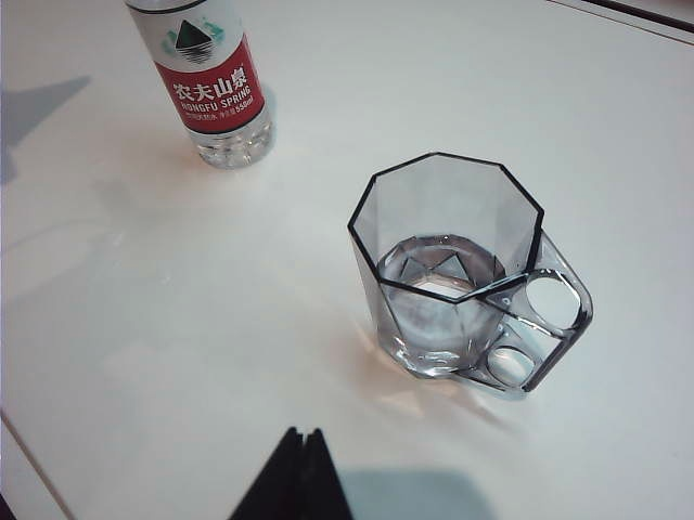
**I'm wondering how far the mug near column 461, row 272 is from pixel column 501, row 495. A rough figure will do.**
approx 11 cm

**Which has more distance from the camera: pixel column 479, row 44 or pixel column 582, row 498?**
It would be pixel column 479, row 44.

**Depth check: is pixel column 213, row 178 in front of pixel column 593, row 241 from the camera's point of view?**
No.

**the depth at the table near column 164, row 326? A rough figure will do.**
Close to 30 cm.

